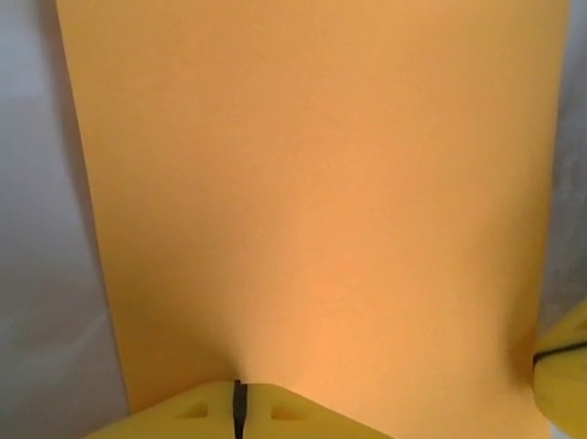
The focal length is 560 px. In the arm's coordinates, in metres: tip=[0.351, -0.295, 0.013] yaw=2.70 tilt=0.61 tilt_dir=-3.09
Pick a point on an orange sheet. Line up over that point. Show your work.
Orange sheet: at (314, 51)
Where the gripper would land: (234, 409)
Gap right in the picture ≈ 0.014 m
Gap up in the picture ≈ 0.060 m
Picture right, in the arm's axes = (cos(yaw), sin(yaw)) = (cos(2.70), sin(2.70)) = (-0.904, 0.427)
Picture up, in the arm's axes = (-sin(yaw), cos(yaw)) = (-0.427, -0.904)
Move = gap right · picture right + gap up · picture up = 0.014 · (-0.904, 0.427) + 0.060 · (-0.427, -0.904) = (-0.038, -0.048) m
Target = tip + move = (0.351, -0.295) + (-0.038, -0.048) = (0.313, -0.343) m
Distance to move = √((-0.038)² + (-0.048)²) = 0.061 m
Lined up to begin with (within 0.02 m)? 0.061 ≥ 0.02, so no
